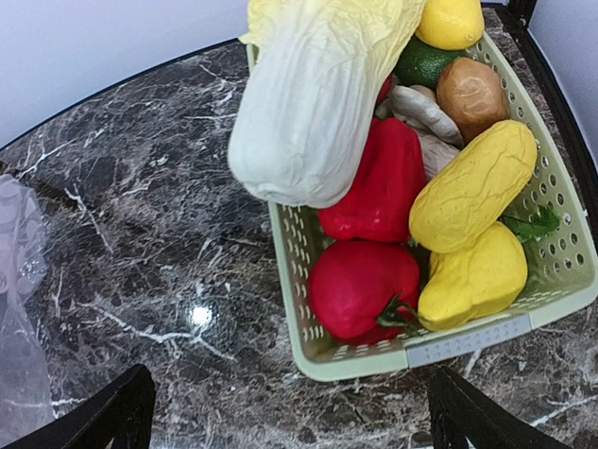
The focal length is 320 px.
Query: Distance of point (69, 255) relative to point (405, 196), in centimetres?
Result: I get 41.3 cm.
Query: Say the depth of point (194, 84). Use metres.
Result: I'd estimate 0.382 m.
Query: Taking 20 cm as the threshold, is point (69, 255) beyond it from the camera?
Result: Yes
